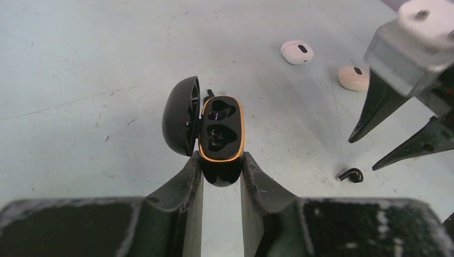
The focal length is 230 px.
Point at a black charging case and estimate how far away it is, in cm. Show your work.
Pixel: (220, 129)
Opposite edges: (165, 107), (243, 152)
Apparent span = √((243 − 165)² + (152 − 107)²) = 90 px
Physical span ≈ 4.2 cm
Depth = focal length × physical span ÷ apparent span = 230 × 4.2 ÷ 90 = 10.7 cm
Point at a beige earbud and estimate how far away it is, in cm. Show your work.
Pixel: (353, 77)
Opposite edges: (353, 66), (353, 90)
Apparent span = 90 − 66 = 24 px
Physical span ≈ 4.0 cm
Depth = focal length × physical span ÷ apparent span = 230 × 4.0 ÷ 24 = 38.3 cm
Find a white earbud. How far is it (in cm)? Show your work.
Pixel: (297, 51)
Opposite edges: (283, 56), (310, 47)
Apparent span = √((310 − 283)² + (56 − 47)²) = 28 px
Physical span ≈ 4.9 cm
Depth = focal length × physical span ÷ apparent span = 230 × 4.9 ÷ 28 = 40.2 cm
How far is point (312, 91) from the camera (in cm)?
35.9
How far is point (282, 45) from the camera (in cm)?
38.4
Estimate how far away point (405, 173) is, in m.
0.310
